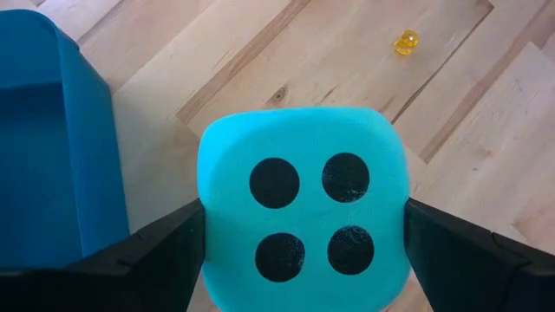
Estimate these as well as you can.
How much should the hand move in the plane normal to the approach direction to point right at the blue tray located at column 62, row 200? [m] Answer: left: 0.17m and down: 0.04m
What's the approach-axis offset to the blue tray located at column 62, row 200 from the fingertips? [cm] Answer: 8cm
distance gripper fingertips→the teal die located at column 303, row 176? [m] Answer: 0.02m
